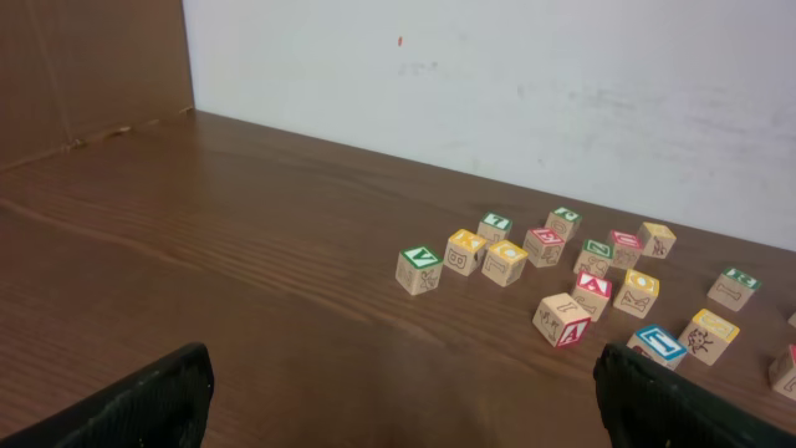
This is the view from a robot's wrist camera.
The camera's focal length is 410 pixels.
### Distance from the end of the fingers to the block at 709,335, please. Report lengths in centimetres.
about 35.5 cm

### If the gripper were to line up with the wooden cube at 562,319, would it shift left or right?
right

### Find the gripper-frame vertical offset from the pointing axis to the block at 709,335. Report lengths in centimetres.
15.7 cm down

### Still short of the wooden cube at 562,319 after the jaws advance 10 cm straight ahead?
yes

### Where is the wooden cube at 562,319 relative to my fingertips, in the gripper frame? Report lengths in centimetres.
12.8 cm to the right, 13.6 cm down, 18.4 cm forward

